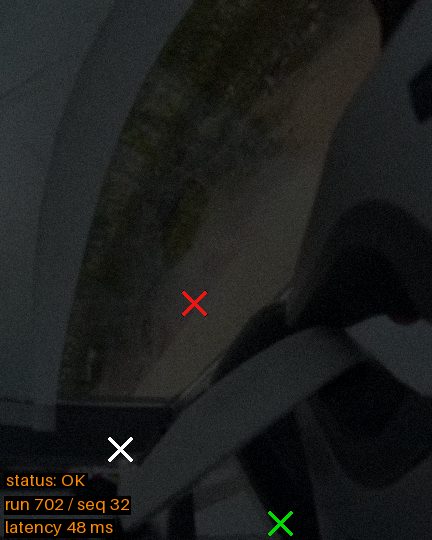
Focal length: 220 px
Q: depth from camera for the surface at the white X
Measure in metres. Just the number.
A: 0.339
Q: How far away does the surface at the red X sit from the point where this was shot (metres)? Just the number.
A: 0.376
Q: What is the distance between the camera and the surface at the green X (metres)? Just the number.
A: 0.116
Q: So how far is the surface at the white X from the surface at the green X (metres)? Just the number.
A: 0.390
